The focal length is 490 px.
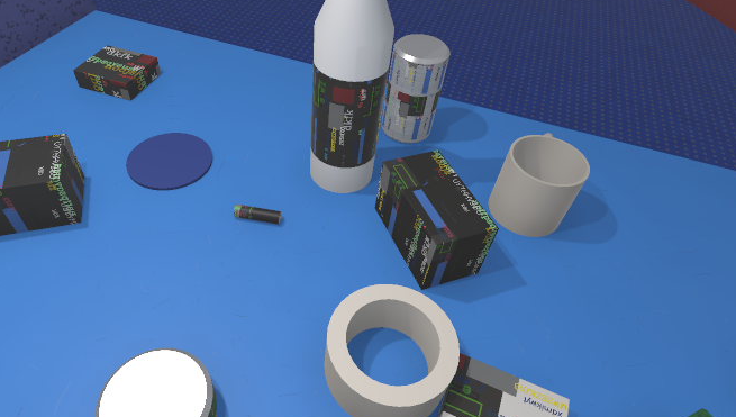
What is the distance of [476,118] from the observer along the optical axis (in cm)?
69.8

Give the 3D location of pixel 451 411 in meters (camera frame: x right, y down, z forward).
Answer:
(0.063, 0.157, 0.382)

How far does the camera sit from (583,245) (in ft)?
1.820

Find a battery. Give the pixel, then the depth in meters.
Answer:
[257, 214], 0.516 meters

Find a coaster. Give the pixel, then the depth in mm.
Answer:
(169, 161), 569 mm

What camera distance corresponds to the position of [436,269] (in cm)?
46.9

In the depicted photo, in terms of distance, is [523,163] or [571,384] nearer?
[571,384]

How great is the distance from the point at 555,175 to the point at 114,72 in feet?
1.914

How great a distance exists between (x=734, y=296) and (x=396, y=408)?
0.395 metres

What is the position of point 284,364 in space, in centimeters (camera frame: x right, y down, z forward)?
(-7.3, 13.6, 41.9)

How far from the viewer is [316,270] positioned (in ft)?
1.609

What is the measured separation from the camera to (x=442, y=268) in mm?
471

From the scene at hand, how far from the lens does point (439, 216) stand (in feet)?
1.511

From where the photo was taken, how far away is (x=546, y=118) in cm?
184.0

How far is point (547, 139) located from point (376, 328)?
28.4 centimetres

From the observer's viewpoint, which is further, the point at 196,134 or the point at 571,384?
the point at 196,134

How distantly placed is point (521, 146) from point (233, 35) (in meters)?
1.792

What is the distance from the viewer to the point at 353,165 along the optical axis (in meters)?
0.540
